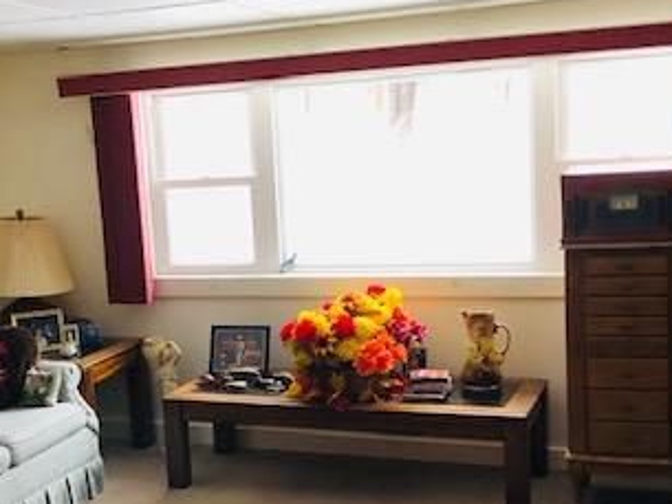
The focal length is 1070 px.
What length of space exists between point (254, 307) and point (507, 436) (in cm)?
157

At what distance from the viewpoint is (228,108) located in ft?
17.4

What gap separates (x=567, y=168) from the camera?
481 centimetres

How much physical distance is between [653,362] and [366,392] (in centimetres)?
109

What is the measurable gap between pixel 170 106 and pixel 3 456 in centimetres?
217

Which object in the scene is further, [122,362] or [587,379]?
[122,362]

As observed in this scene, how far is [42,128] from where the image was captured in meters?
5.46

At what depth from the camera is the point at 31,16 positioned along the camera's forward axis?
4.26 m

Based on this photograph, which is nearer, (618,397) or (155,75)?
(618,397)

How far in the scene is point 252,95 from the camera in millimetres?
5205

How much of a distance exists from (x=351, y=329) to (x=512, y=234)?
1000 millimetres

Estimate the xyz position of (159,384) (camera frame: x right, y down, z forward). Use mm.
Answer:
(-905, 678, 5425)

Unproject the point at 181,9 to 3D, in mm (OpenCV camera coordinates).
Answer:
(-621, -966, 4341)

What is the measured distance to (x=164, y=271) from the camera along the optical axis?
18.0ft

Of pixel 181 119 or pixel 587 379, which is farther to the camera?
pixel 181 119

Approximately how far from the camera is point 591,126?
4.81 meters

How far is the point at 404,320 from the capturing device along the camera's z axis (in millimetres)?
4596

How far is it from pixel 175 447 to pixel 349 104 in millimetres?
1813

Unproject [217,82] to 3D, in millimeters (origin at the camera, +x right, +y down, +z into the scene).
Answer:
(-568, -799, 5127)

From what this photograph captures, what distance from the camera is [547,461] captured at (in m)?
4.77

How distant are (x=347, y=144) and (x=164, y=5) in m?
1.32
